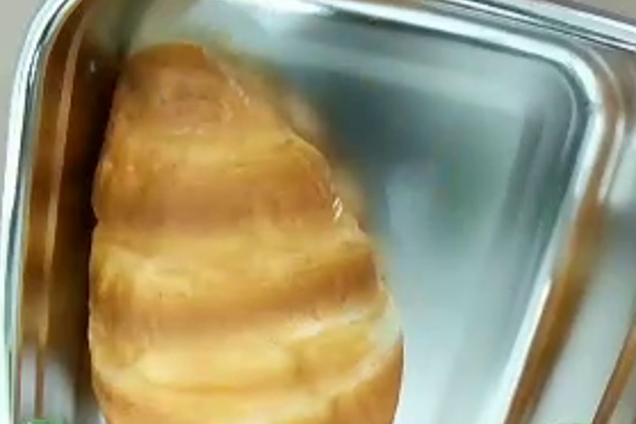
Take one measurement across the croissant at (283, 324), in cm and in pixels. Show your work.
Physical size: about 6.6 cm
Opposite edges: (90, 324), (397, 324)
Size in the image = 397 - 90 = 307 px
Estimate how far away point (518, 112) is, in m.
0.181
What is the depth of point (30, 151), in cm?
13.3
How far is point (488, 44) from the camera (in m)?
0.176
